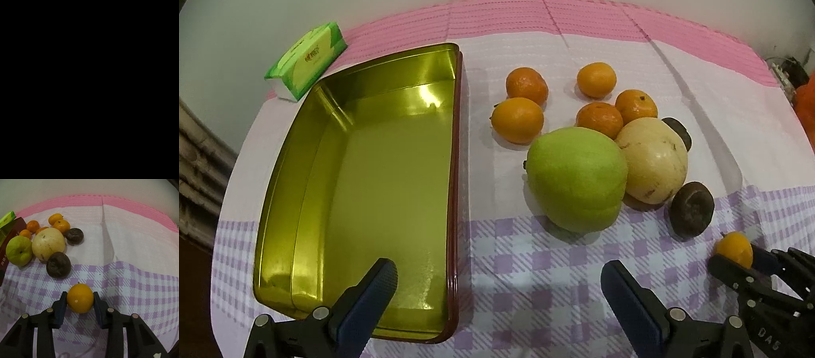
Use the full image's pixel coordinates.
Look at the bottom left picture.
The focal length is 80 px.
A gripper closing on the lone orange at (x=79, y=298) needs an opening of about 1.4 inches.
